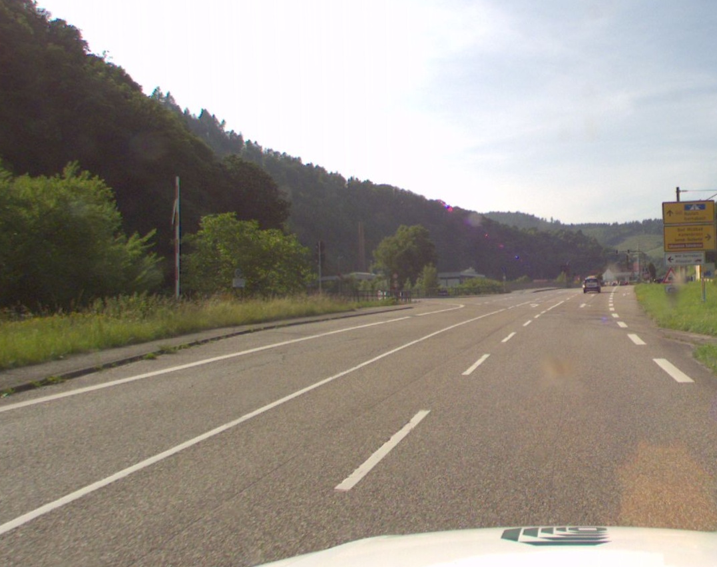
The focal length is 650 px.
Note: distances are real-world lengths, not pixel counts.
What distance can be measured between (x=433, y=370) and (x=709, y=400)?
4674 mm

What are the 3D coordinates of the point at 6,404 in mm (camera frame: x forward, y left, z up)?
(9239, 3932, -1416)

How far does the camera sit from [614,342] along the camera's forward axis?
13.9 meters

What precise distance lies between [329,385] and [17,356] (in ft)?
21.9

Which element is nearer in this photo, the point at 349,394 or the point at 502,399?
the point at 502,399

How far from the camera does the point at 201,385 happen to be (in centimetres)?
1016

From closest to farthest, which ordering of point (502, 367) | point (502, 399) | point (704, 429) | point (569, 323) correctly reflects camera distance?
point (704, 429), point (502, 399), point (502, 367), point (569, 323)

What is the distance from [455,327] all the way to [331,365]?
28.3ft

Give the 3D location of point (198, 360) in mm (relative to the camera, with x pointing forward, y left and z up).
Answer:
(13304, 2704, -1413)

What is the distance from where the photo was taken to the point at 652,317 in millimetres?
21746

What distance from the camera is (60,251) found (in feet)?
98.0

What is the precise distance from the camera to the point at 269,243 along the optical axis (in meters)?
43.7

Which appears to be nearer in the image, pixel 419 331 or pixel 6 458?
pixel 6 458

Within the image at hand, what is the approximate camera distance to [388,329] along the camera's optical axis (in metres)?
19.7

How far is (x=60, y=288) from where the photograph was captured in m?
30.2

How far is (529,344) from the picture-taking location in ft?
46.7

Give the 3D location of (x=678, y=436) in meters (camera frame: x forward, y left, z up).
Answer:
(5.52, -2.98, -1.44)

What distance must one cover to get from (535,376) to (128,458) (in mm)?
5614

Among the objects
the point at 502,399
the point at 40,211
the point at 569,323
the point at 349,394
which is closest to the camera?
the point at 502,399

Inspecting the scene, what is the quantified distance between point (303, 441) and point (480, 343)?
29.5ft

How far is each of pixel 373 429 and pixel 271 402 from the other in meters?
2.19

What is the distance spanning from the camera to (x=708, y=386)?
780 centimetres

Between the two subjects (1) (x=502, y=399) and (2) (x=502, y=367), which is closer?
(1) (x=502, y=399)
